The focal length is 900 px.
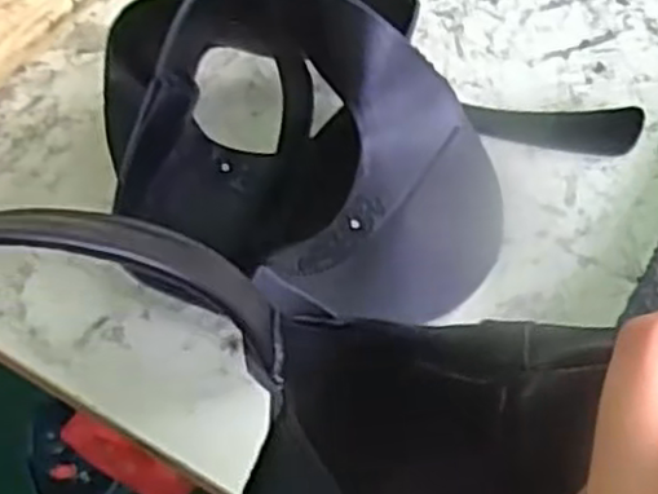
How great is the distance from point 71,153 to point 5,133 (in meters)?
0.053

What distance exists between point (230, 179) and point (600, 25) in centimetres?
25.2

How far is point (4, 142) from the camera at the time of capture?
1.949 feet

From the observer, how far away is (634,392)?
0.605 ft

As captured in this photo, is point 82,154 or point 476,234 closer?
point 476,234

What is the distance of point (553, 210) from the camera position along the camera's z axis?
479mm

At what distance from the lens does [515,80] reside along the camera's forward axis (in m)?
0.537

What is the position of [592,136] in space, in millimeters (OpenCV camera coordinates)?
(150, -63, 499)

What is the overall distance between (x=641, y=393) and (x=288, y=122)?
0.351 metres

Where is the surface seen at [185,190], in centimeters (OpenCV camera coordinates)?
(-7.6, -3.1, 50.2)

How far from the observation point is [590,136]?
1.639 feet

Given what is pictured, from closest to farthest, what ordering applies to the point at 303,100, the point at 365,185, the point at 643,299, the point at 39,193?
the point at 643,299, the point at 365,185, the point at 303,100, the point at 39,193

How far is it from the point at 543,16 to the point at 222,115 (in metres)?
0.214

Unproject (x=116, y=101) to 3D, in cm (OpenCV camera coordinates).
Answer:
(-11.4, -8.0, 51.1)

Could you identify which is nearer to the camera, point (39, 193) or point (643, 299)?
point (643, 299)

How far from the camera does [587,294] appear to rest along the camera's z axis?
44.9 centimetres

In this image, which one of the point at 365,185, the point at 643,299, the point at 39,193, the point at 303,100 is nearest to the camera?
the point at 643,299

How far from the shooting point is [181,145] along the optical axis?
1.653 feet

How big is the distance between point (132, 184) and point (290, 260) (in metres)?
0.102

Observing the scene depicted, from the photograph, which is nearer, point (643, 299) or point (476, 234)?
point (643, 299)

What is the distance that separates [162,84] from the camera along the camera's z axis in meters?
0.437

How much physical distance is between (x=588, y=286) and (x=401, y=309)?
0.097 metres

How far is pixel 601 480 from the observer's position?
0.599 feet
